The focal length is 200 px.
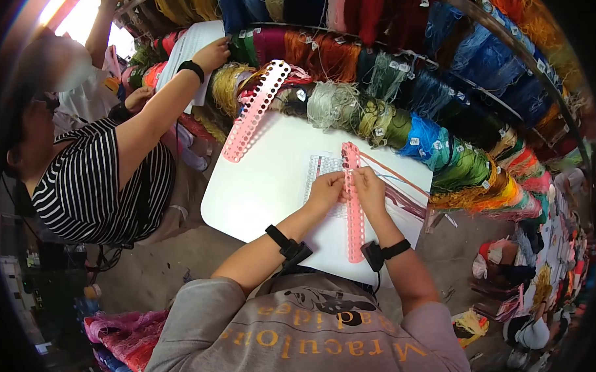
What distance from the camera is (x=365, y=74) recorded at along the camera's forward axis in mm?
483

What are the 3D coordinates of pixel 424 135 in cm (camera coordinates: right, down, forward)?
(30.5, -12.3, 40.7)

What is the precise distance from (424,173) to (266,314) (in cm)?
52.4

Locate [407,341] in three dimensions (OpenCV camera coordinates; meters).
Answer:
(0.157, 0.221, 0.192)

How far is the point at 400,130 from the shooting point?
1.396ft

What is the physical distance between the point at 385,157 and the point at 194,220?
670 millimetres

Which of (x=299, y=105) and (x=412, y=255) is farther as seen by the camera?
(x=299, y=105)

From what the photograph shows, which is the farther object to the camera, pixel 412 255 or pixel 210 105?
pixel 210 105

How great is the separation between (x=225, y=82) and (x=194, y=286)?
500 mm

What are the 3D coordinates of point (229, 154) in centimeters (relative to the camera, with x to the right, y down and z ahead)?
(-18.4, -8.6, 51.9)

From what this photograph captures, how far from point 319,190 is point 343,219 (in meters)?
0.125

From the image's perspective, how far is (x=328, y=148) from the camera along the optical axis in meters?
0.519

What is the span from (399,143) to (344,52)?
283 mm

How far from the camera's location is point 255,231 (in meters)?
0.496

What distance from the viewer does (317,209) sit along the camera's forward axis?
0.390 meters

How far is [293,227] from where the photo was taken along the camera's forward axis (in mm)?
375

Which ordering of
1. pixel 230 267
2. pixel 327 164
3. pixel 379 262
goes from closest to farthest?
pixel 230 267 < pixel 379 262 < pixel 327 164

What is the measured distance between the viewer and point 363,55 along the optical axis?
43.0cm

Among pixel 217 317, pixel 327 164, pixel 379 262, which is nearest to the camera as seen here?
pixel 217 317

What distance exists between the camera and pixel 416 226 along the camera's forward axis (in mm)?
468

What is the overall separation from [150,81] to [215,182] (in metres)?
0.477

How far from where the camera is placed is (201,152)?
1411 millimetres

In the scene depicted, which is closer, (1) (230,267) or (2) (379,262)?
(1) (230,267)
